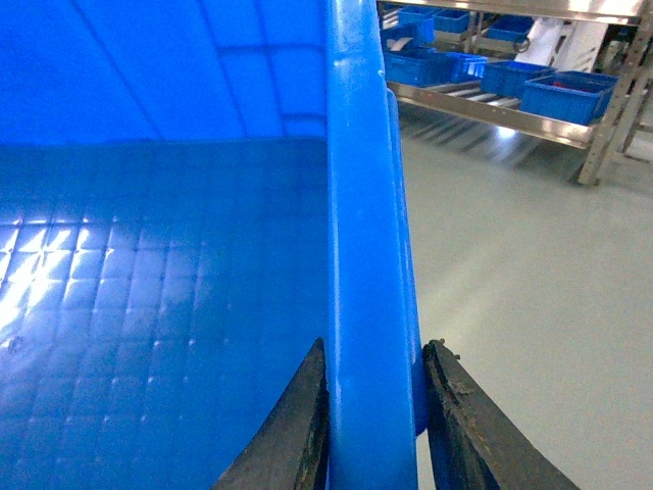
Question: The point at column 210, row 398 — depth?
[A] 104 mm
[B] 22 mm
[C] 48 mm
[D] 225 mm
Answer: [D] 225 mm

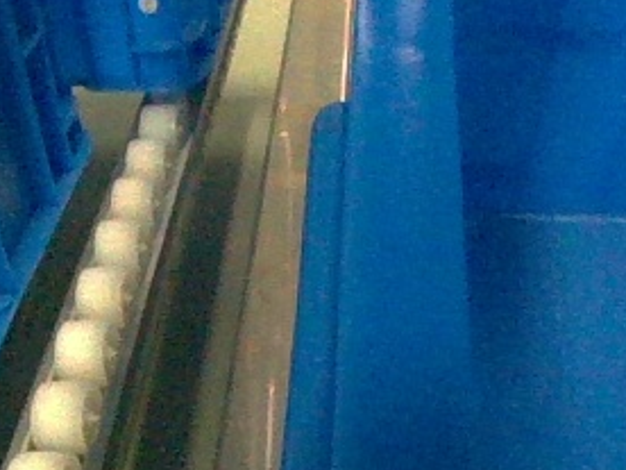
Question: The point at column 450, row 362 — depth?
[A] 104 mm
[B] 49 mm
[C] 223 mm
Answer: [A] 104 mm

